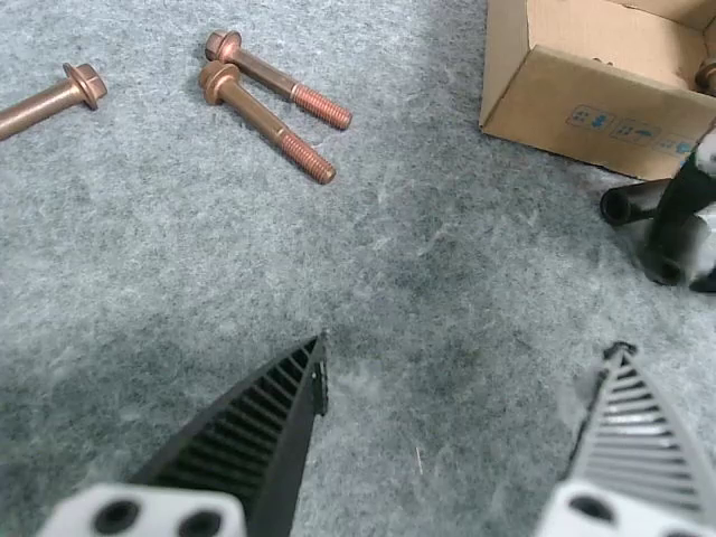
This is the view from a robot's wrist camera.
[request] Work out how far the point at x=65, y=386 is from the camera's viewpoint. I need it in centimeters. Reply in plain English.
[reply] The point at x=65, y=386 lies at roughly 16.9 cm from the camera.
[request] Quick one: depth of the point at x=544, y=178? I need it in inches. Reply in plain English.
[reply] From the lens, the point at x=544, y=178 is about 9.9 in away.
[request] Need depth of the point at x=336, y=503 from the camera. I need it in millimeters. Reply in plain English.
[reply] In camera coordinates, the point at x=336, y=503 has a depth of 168 mm.
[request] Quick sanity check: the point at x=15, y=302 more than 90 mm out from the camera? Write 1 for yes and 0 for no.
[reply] 1
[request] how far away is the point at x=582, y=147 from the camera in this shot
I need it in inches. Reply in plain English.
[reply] Looking through the camera, the point at x=582, y=147 is about 9.9 in away.
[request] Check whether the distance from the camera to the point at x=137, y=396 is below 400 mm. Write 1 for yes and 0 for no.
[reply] 1
